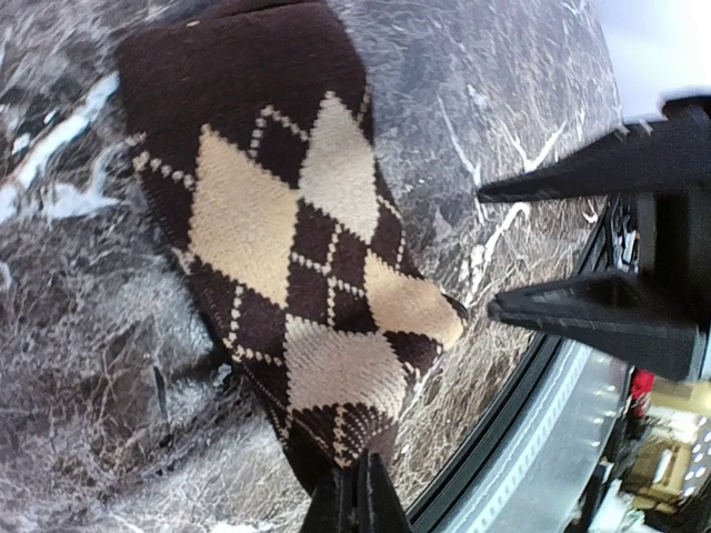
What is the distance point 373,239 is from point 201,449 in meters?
0.091

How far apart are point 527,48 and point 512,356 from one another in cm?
21.9

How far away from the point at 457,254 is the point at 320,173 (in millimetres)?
92

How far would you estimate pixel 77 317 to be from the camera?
3.26 inches

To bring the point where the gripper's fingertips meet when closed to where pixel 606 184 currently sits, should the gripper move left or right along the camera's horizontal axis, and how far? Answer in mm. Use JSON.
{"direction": "right", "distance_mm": 70}

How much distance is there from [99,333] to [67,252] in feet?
0.076

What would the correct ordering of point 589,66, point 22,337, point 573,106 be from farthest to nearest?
point 589,66 → point 573,106 → point 22,337

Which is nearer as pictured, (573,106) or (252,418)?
(252,418)

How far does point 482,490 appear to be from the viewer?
0.736ft

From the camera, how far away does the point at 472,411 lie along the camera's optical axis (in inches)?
8.10

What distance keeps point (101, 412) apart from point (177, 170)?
0.071 m

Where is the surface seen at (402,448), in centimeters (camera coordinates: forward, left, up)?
(16.8, -2.7, -8.7)

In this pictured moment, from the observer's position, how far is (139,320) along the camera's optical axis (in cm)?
9.4

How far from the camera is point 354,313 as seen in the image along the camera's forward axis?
12.5cm

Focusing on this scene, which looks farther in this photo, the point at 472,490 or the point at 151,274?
the point at 472,490

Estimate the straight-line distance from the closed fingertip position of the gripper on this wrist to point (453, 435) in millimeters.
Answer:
129

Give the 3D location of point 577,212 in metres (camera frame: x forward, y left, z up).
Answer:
(0.295, -0.205, 0.049)

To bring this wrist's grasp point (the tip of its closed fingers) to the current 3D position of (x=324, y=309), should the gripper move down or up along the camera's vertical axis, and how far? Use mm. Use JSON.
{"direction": "up", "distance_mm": 39}

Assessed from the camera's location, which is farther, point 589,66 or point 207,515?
point 589,66

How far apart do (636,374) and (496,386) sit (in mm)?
634

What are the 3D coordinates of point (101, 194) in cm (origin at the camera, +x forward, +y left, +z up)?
(8.5, 6.4, 1.9)

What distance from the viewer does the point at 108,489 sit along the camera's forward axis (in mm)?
87

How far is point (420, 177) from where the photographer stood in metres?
0.159

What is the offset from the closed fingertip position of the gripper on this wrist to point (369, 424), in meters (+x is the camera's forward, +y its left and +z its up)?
(-0.001, -0.004, 0.013)

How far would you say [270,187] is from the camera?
4.14 inches

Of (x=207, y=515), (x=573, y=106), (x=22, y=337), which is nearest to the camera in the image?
(x=22, y=337)

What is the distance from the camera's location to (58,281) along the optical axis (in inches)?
3.11
